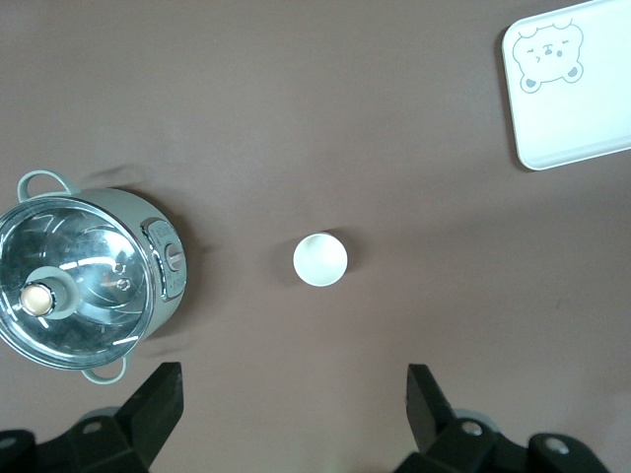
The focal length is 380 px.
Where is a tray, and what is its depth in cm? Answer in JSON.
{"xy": [568, 54], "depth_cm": 56.4}
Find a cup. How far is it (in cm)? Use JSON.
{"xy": [320, 258], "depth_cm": 54.6}
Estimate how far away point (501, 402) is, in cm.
67.1
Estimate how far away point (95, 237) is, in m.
0.579
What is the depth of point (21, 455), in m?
0.097
